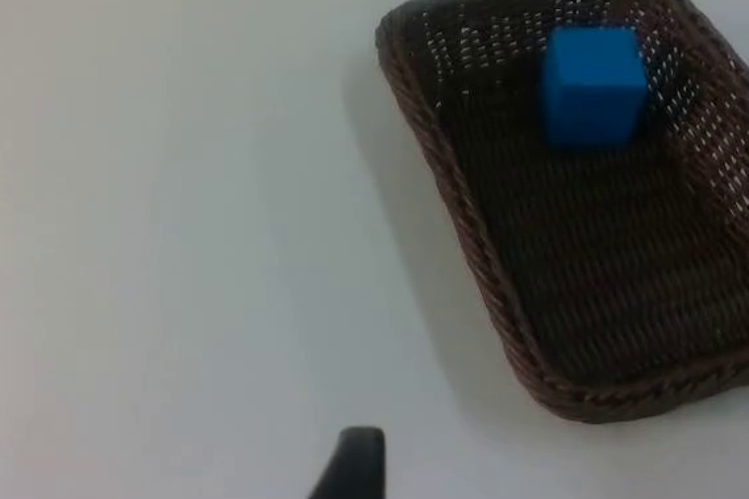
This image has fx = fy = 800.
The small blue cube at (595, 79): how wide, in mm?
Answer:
Looks like 61 mm.
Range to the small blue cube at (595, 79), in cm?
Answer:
It's about 46.2 cm away.
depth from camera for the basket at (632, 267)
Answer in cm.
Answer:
The basket at (632, 267) sits about 45.7 cm away.
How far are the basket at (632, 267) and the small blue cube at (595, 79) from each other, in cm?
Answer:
~10.9 cm
